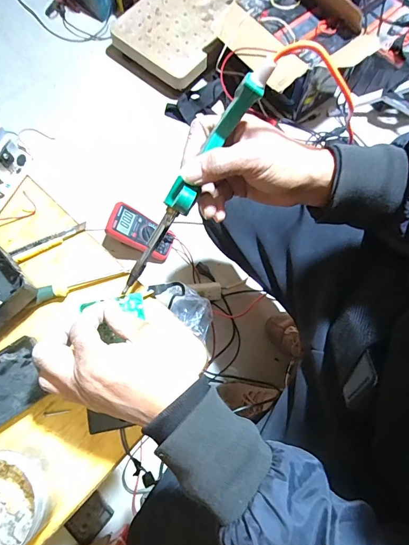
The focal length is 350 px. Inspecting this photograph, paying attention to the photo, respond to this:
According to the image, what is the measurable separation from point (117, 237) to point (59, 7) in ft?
2.88

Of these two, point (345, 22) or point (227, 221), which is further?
point (345, 22)

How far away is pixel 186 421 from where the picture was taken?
250 millimetres

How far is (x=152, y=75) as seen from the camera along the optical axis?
111.0 centimetres

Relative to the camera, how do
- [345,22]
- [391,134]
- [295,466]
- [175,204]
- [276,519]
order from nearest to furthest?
[276,519] → [295,466] → [175,204] → [345,22] → [391,134]

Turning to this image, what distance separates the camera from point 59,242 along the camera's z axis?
407 mm

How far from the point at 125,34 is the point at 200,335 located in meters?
0.93

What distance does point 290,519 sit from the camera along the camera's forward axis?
0.22 metres

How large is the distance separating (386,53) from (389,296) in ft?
2.87

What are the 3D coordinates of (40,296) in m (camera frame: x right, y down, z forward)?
(-0.178, 0.027, 0.376)

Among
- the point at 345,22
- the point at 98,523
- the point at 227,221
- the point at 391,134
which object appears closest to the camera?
the point at 227,221

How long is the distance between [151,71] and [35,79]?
0.40 m

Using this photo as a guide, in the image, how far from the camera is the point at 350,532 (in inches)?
9.47

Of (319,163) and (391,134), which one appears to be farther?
(391,134)

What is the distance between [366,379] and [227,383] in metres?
0.53

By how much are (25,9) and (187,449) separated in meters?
1.51

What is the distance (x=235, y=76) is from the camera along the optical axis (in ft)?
3.67

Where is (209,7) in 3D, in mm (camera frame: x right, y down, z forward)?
(15, -815, 1100)

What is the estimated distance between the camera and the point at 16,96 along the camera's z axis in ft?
3.76

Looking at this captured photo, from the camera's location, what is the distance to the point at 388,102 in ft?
3.49

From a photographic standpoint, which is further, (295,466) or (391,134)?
(391,134)

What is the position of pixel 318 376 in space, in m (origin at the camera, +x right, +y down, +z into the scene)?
(0.152, 0.138, 0.458)

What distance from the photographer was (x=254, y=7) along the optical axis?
38.56 inches
